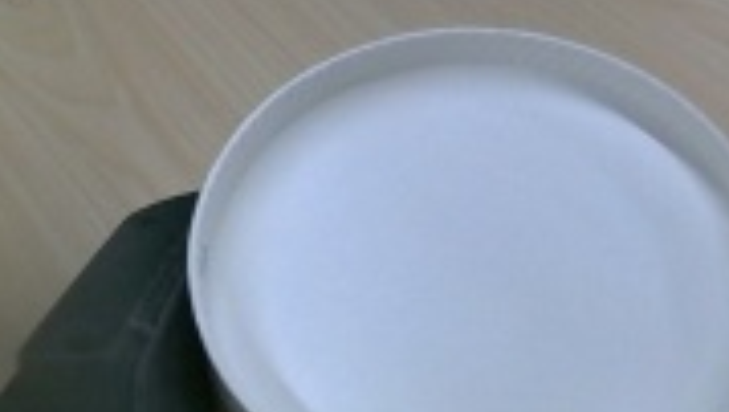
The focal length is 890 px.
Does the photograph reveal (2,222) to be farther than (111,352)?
Yes

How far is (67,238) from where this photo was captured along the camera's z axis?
13.91 inches

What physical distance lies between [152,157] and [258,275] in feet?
1.00

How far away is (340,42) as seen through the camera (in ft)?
1.34

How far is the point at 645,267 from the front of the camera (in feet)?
0.27

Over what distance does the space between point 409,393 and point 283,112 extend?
0.03 m

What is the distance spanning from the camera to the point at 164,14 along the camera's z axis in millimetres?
431

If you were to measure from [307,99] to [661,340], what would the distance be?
4.2 centimetres

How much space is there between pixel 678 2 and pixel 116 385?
1.280 feet

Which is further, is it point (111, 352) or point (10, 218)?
point (10, 218)

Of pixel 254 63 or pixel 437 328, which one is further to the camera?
pixel 254 63

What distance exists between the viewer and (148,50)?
416 millimetres

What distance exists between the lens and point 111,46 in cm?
42.0

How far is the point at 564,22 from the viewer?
40.4cm

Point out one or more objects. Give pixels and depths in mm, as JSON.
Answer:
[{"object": "top cup", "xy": [482, 267], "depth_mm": 82}]

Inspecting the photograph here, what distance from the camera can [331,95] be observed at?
0.306ft

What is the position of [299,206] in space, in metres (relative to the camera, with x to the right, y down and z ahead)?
(-0.006, 0.000, 0.086)

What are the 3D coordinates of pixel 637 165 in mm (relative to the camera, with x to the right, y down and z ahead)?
(27, -4, 87)
